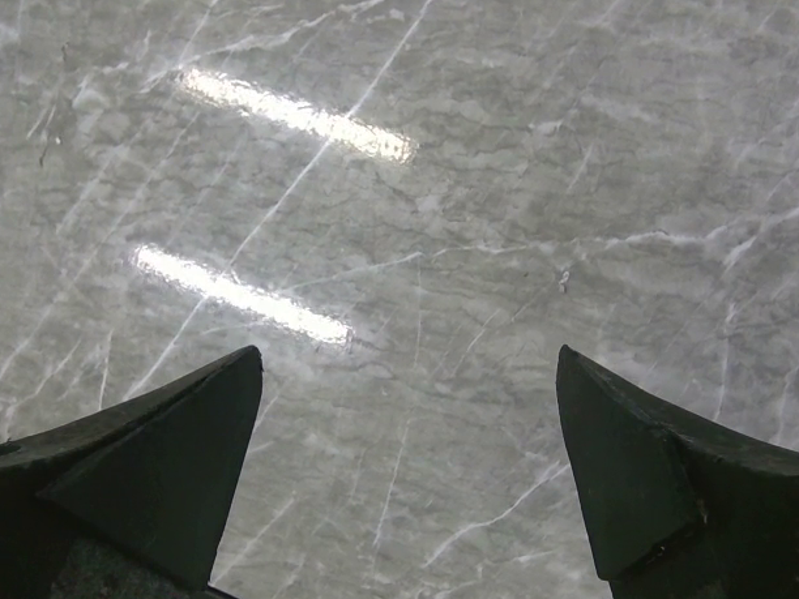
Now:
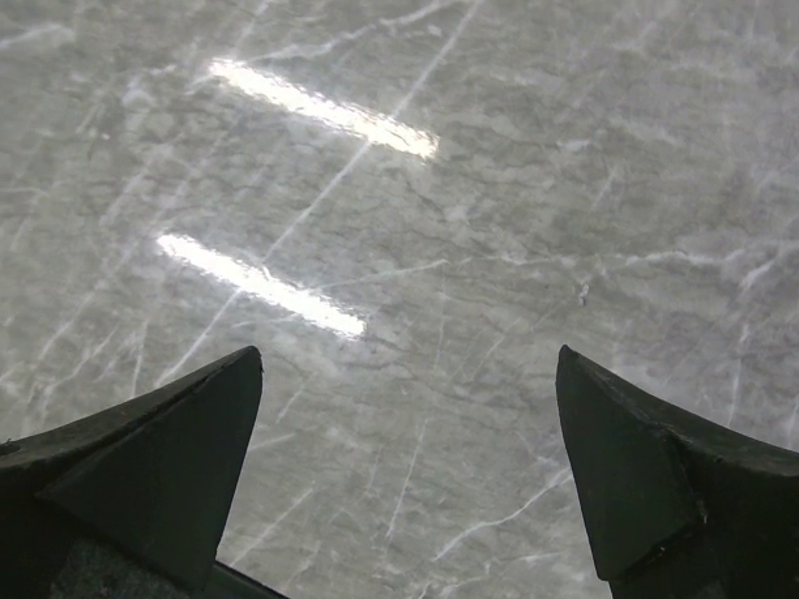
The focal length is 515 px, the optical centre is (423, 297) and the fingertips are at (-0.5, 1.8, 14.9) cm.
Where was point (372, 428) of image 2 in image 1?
[353, 432]
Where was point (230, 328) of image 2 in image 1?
[199, 335]
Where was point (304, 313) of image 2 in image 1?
[276, 316]
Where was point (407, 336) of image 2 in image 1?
[385, 333]
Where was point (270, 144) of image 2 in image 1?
[232, 140]
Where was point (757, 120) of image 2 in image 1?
[732, 93]
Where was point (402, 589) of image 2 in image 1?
[393, 598]
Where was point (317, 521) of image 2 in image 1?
[301, 533]
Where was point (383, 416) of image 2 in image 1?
[363, 419]
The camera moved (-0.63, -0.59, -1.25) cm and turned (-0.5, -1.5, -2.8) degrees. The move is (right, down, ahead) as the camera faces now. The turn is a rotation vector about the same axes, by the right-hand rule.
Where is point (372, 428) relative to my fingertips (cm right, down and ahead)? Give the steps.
In image 1: (353, 432)
Lens distortion: small
Corrected for the turn = (353, 432) rotated by (0.5, 1.5, 2.8) degrees = (360, 424)
Parallax in x = 360 - 372 = -12 px
Pixels from centre = 360 - 423 = -63 px
Depth = (focal length * move right - pixels from centre * move ahead) / parallax = (515 * (-0.63) - (-63) * (-1.25)) / (-12) = (-324.45 - 78.75) / (-12) = -403.2 / (-12) = 33.6 cm
Right of the camera = (x - centre x) * depth / focal length = (372 - 423) * 33.6 / 515 = -3.3 cm
Down from the camera = (y - centre y) * depth / focal length = (428 - 297) * 33.6 / 515 = 8.5 cm
From the fingertips = (right, down, depth) - fingertips = (-3.3, 8.5, 33.6) - (-0.5, 1.8, 14.9) = (-2.8, 6.7, 18.7) cm
Between the fingers? no
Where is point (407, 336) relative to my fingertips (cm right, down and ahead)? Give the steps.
In image 1: (385, 333)
Lens distortion: small, but the point shifts too little to triangulate reliably
Depth by eye ≈ 32.3 cm
Right of the camera = (x - centre x) * depth / focal length = (407 - 423) * 32.3 / 515 = -1.0 cm
Down from the camera = (y - centre y) * depth / focal length = (336 - 297) * 32.3 / 515 = 2.4 cm
From the fingertips = (right, down, depth) - fingertips = (-1.0, 2.4, 32.3) - (-0.5, 1.8, 14.9) = (-0.5, 0.6, 17.4) cm
Between the fingers? no
